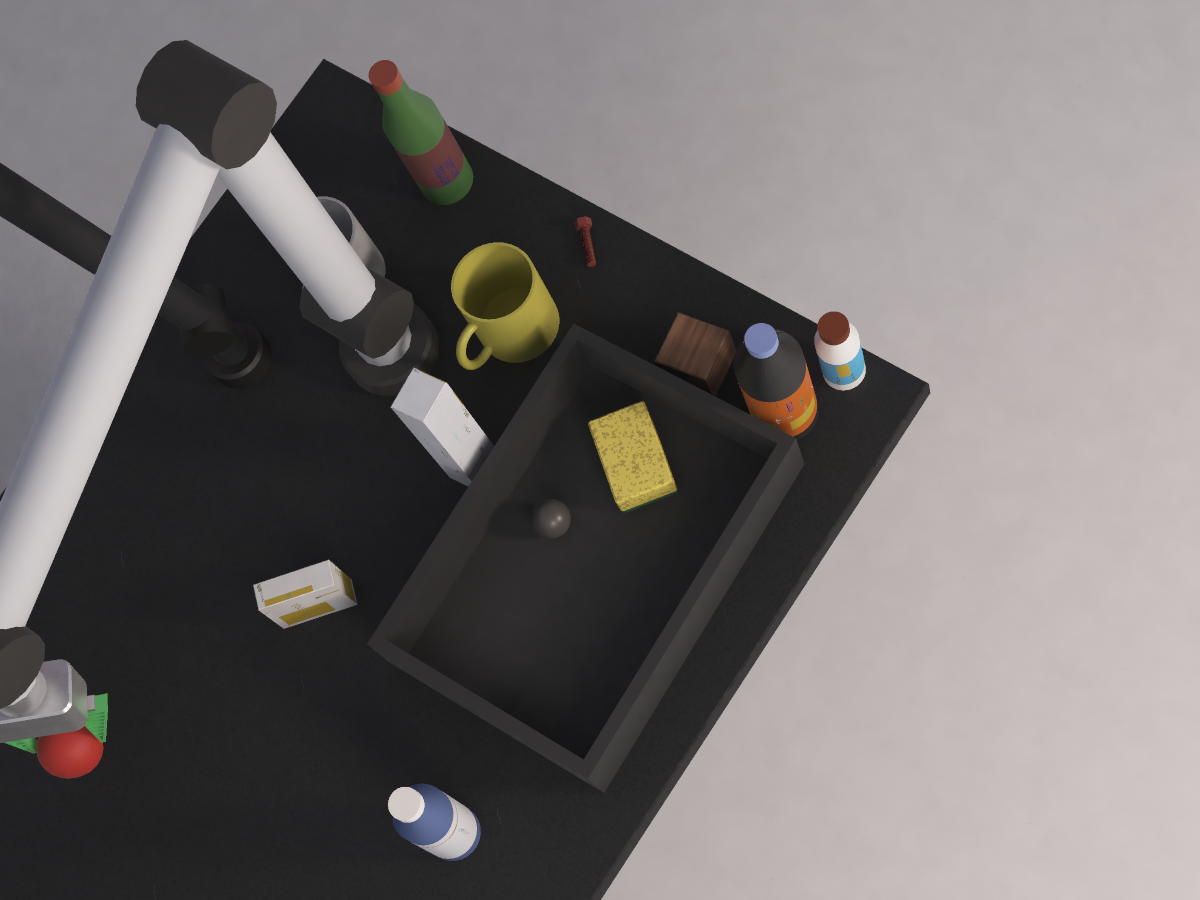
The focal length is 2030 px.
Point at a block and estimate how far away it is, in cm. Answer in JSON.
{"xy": [697, 353], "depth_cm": 201.5}
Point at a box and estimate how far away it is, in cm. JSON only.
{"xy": [305, 594], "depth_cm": 199.6}
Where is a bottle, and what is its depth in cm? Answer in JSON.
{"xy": [776, 380], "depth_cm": 189.1}
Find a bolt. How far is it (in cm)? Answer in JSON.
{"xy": [584, 229], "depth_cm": 213.9}
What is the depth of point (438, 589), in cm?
201.9
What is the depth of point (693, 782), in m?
2.651
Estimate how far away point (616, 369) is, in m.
2.047
